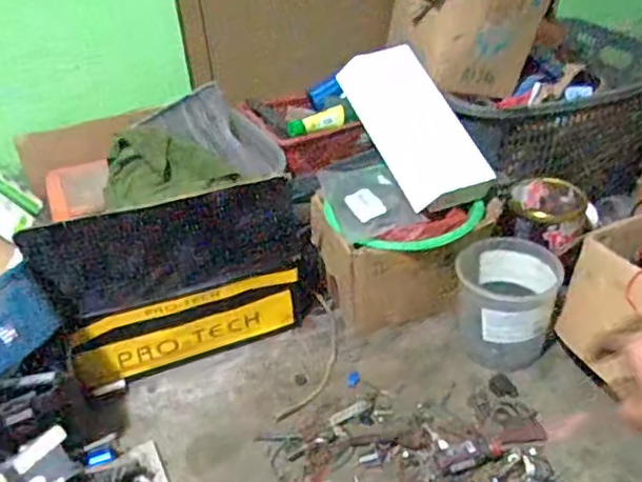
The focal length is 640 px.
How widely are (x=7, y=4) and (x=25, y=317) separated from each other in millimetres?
569

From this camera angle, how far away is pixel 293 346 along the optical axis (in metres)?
1.147

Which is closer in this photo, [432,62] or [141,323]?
[141,323]

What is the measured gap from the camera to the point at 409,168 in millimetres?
1124

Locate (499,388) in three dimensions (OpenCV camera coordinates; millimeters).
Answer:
(285, 236, 1020)

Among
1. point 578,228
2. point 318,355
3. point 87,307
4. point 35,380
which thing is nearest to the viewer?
point 35,380

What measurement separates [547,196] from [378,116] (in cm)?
37.6

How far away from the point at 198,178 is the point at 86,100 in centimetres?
28.9

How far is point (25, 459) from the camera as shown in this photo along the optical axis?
848mm

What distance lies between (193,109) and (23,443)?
23.16 inches

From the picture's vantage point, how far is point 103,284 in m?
1.022

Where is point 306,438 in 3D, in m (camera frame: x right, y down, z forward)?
(-0.022, 0.300, 0.973)

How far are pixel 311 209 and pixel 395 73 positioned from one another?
0.304 metres

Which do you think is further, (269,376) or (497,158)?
(497,158)

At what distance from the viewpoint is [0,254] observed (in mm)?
1088

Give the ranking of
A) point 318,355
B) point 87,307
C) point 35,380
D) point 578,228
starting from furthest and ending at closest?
point 578,228, point 318,355, point 87,307, point 35,380

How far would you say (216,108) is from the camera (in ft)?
3.727

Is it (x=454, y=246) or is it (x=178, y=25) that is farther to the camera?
(x=178, y=25)

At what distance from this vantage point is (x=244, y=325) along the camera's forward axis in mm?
1157

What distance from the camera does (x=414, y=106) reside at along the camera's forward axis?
3.852 ft

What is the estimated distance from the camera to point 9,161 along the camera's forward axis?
119.4 cm

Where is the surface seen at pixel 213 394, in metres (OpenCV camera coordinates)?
(-0.182, 0.259, 1.080)

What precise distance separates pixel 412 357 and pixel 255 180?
1.380 ft
